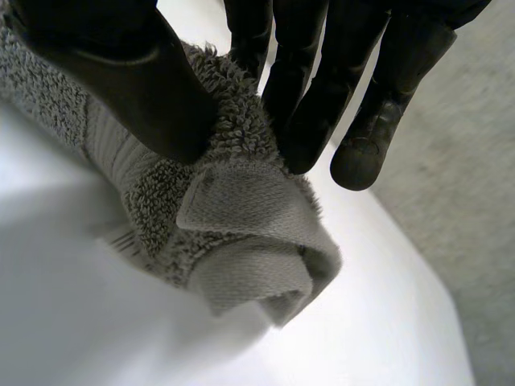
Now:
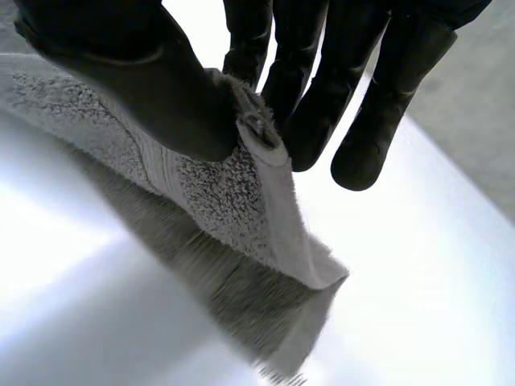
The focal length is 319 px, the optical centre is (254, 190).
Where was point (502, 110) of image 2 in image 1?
[403, 130]
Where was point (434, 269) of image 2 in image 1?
[354, 270]
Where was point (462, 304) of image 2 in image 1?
[382, 309]
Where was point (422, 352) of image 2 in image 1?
[351, 363]
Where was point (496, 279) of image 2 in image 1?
[404, 287]
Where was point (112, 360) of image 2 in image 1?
out of view
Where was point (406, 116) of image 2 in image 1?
hidden
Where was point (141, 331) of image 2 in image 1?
out of view
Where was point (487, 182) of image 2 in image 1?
[388, 199]
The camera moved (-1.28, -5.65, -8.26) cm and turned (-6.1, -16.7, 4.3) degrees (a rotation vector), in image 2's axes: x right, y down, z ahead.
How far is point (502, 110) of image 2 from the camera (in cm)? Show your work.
In image 1: (403, 130)
Lens distortion: small
Without the rotation = (403, 130) rotated by (6.1, 16.7, -4.3) degrees = (538, 59)
Parallax in y = 59 − 110 = -51 px
Pixels from centre = 59 − 190 = -131 px
Depth = (focal length × move down − pixels from centre × move ahead) ÷ parallax = (319 × (-5.65) − (-131) × (-8.26)) ÷ (-51) = (-1802.35 − 1082.06) ÷ (-51) = -2884.41 ÷ (-51) = 56.6 cm
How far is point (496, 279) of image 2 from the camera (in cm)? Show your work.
In image 1: (404, 287)
Lens distortion: small
Without the rotation = (404, 287) rotated by (6.1, 16.7, -4.3) degrees = (541, 250)
Parallax in x = 541 − 496 = 45 px
Pixels from centre = 541 − 254 = 287 px
Depth = (focal length × move right − pixels from centre × move ahead) ÷ parallax = (319 × (-1.28) − 287 × (-8.26)) ÷ 45 = (-408.32 − (-2370.62)) ÷ 45 = 1962.3 ÷ 45 = 43.6 cm
